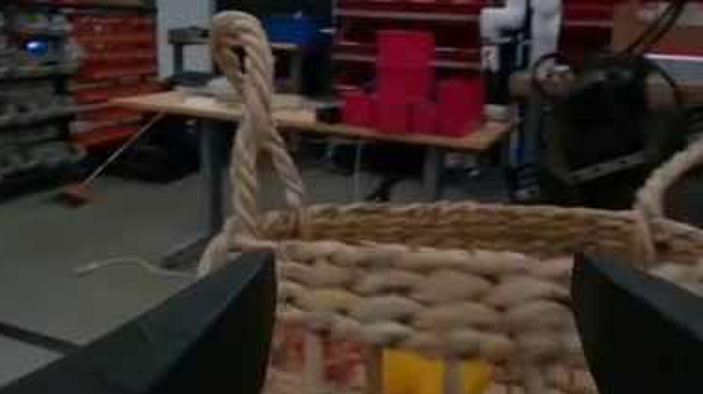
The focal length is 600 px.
What distance is the surface at 322,309 from the camera at (centimeters)?

roughly 20 cm

Please verify whether the lens is less than 120 cm from the surface at 612,84. (Y/N)

Y

Give an estimate of the distance between the surface at 322,309 and the surface at 49,298. (in centimeters)

roughly 282 cm

Report the depth value at the surface at 430,236. (in centimeters)

roughly 43 cm

i need the depth for the surface at 103,88
(in centimeters)

roughly 475 cm

what depth is the surface at 12,352 at
(in centimeters)

roughly 226 cm

What's nearer the camera in this picture, the surface at 49,298 or the surface at 45,15?

the surface at 49,298

Distance, the surface at 103,88 to the surface at 612,84 (centimeters)?

roughly 480 cm

